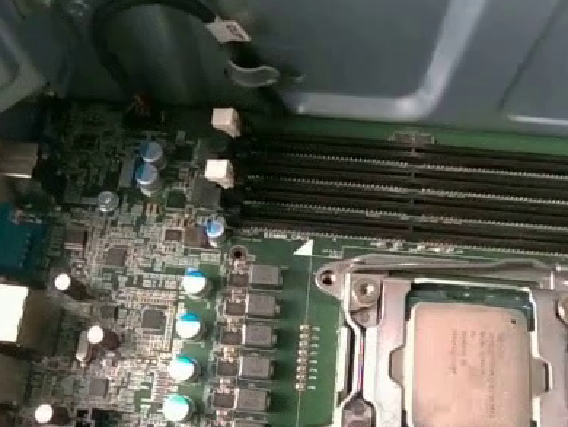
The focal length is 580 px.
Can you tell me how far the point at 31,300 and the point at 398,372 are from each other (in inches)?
4.60

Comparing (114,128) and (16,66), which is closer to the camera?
(16,66)

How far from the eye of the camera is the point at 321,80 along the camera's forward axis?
211 millimetres

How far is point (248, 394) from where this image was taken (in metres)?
0.179

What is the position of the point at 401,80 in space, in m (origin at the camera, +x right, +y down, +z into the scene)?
(0.041, -0.046, 0.206)

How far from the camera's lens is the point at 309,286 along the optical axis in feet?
0.653

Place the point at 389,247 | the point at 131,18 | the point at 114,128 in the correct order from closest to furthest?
the point at 131,18 < the point at 389,247 < the point at 114,128

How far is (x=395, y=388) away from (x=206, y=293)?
70 millimetres

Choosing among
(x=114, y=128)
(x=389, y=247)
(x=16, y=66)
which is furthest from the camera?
(x=114, y=128)

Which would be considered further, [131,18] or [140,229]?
[140,229]

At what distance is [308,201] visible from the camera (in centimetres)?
20.9

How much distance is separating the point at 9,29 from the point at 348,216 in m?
0.119

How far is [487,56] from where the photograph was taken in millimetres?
184

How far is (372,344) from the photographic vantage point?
186 millimetres

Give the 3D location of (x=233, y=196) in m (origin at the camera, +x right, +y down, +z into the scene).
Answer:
(-0.017, -0.006, 0.201)

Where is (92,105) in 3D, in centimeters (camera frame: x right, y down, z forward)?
(-7.4, -4.1, 22.7)

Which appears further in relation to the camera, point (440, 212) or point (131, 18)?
point (440, 212)

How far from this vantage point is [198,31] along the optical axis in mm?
187

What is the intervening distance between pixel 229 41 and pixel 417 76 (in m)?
0.065

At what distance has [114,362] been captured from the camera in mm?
190

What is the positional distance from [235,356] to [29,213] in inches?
3.58

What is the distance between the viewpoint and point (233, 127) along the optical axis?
0.669ft

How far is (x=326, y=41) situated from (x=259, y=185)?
0.054 metres
